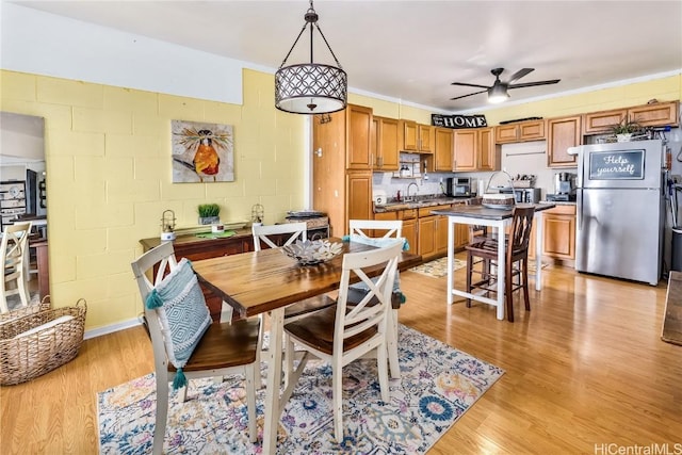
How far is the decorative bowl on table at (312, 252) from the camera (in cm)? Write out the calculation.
Edge pixels: (282, 250), (343, 247)
Real size ≈ 36.1 cm
Size in pixels = √((343 - 282)² + (250 - 247)²) = 61 px
Focal length ≈ 350 px
Depth = focal length · real size / size in pixels = 350 · 36.1 / 61 = 207.1 cm
